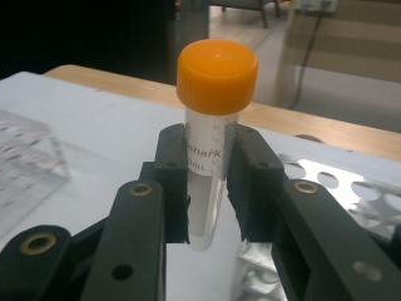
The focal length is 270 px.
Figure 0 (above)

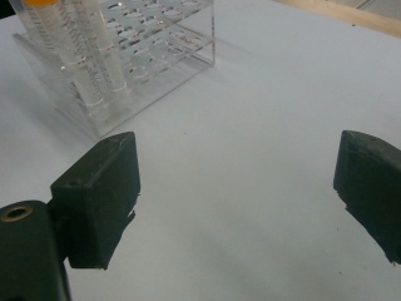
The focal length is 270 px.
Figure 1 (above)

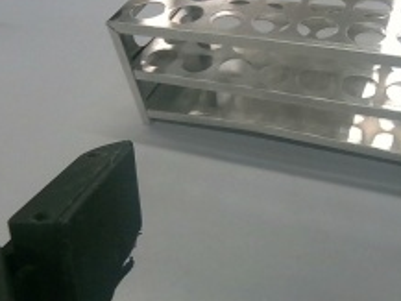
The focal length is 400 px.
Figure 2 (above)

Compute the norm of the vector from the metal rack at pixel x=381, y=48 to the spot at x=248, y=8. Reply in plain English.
The distance of the metal rack at pixel x=381, y=48 from the spot at x=248, y=8 is about 7.4 cm.

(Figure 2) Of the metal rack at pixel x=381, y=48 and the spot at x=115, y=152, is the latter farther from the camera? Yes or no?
No.

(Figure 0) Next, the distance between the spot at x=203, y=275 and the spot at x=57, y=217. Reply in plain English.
The direct distance between the spot at x=203, y=275 and the spot at x=57, y=217 works out to 15.5 cm.

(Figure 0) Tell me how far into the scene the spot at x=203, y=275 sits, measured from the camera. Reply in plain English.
In camera coordinates, the spot at x=203, y=275 has a depth of 22.3 cm.

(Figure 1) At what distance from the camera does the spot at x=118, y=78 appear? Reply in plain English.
The spot at x=118, y=78 is at a depth of 23.0 cm.

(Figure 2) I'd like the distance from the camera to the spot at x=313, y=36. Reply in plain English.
The camera's distance to the spot at x=313, y=36 comes out to 18.6 cm.

